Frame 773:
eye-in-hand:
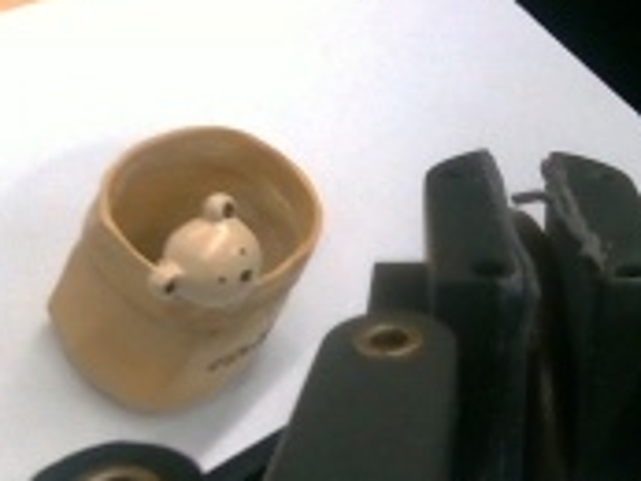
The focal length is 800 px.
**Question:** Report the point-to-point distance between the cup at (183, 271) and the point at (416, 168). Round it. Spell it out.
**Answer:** Twenty-three centimetres

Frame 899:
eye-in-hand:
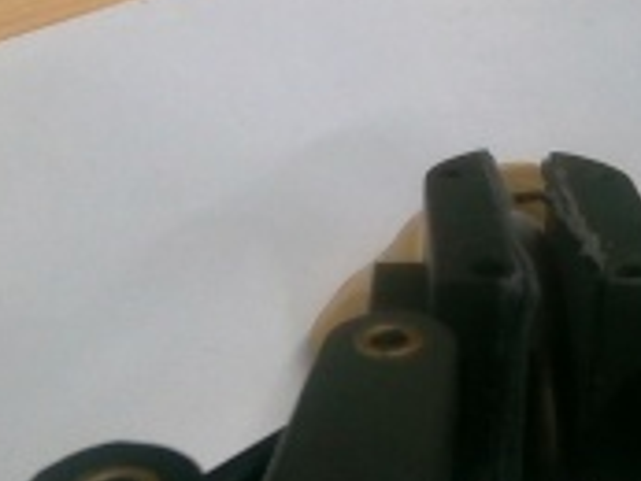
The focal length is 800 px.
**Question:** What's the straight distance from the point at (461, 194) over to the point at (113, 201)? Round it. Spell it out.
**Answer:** Nineteen centimetres

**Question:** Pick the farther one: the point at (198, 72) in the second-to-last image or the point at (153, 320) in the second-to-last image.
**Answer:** The point at (198, 72) in the second-to-last image

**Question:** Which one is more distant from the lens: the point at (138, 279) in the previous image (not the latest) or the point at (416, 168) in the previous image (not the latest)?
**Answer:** The point at (416, 168) in the previous image (not the latest)

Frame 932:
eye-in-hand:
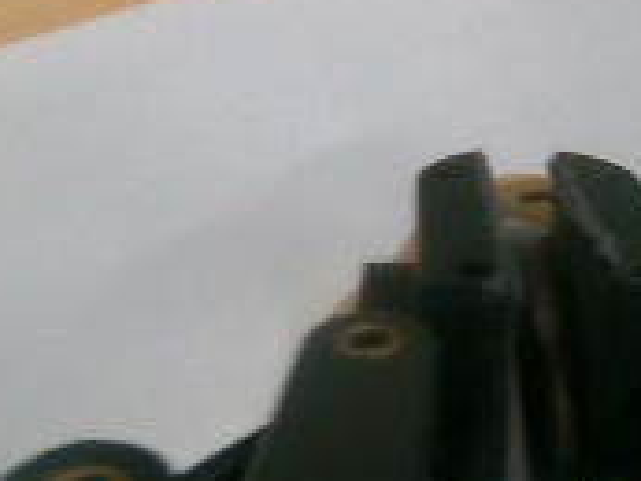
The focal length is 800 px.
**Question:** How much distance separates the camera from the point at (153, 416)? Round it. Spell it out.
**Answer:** Twenty-five centimetres

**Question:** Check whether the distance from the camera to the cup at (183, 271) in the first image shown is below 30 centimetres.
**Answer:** Yes

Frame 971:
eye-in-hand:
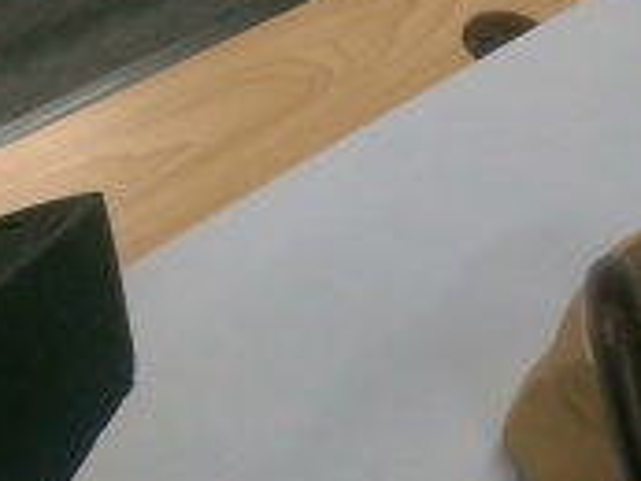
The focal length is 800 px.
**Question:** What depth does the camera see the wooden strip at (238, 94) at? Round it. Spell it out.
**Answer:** Forty centimetres

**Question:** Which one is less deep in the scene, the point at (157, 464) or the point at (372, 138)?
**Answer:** The point at (157, 464)

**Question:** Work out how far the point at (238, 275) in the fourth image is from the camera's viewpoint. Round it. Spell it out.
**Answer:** Thirty-one centimetres

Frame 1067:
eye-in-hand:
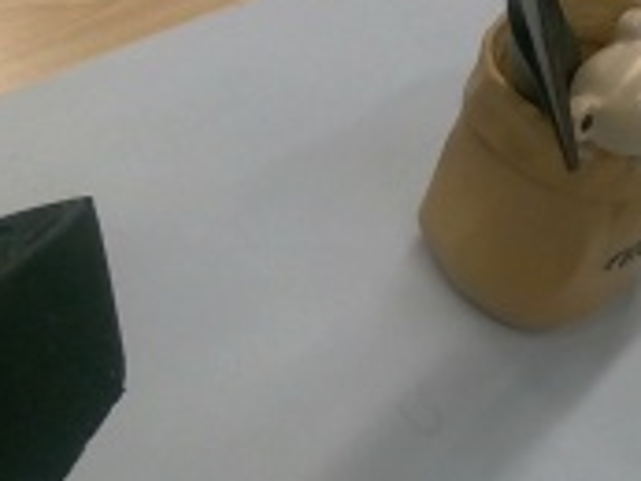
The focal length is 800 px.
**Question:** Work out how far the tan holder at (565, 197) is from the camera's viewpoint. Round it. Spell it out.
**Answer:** Twenty-one centimetres

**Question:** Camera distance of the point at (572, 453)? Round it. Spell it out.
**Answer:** Twenty-two centimetres

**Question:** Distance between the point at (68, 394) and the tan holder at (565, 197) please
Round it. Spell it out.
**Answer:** Sixteen centimetres

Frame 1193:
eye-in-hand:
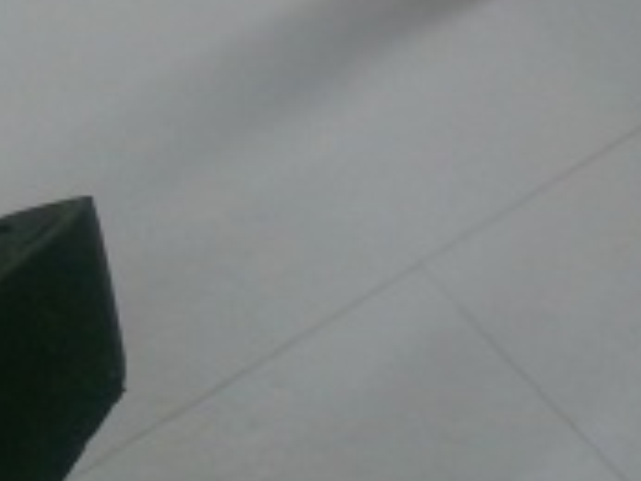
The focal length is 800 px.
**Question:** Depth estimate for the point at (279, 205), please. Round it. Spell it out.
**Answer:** Twenty-five centimetres

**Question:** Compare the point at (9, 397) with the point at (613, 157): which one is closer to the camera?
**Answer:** The point at (9, 397)

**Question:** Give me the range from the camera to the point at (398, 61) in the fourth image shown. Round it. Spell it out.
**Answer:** Forty-one centimetres

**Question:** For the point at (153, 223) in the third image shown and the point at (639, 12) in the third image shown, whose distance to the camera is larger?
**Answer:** The point at (639, 12) in the third image shown

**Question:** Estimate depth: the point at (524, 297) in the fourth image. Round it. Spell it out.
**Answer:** Thirty centimetres

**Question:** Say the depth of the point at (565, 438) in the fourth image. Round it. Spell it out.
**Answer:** Twenty-two centimetres

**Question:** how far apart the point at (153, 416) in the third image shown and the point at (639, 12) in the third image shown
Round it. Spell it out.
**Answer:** Thirty-three centimetres

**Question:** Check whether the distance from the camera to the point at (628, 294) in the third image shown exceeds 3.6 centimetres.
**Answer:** Yes

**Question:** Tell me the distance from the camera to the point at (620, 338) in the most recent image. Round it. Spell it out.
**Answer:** Twenty-two centimetres

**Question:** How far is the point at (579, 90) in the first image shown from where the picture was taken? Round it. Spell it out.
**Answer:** Fifty-seven centimetres

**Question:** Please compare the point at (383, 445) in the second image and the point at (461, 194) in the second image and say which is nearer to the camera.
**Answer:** The point at (383, 445) in the second image

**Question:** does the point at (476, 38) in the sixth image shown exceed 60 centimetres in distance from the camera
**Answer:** No

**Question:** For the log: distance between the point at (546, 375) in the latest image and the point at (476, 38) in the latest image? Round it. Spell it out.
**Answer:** Fourteen centimetres

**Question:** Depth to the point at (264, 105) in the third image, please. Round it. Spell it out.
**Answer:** Thirty-one centimetres

